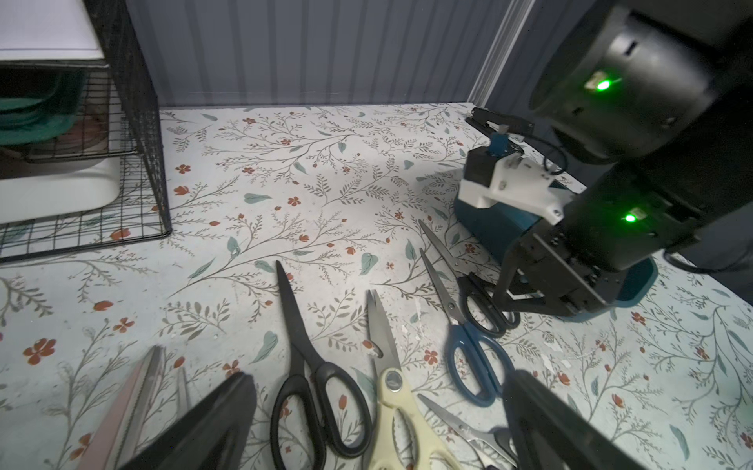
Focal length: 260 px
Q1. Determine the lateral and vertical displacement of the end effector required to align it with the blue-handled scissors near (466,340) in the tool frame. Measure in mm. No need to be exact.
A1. Shift 89 millimeters right and 117 millimeters down.

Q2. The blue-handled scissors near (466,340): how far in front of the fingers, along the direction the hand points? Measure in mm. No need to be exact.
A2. Approximately 126 millimeters.

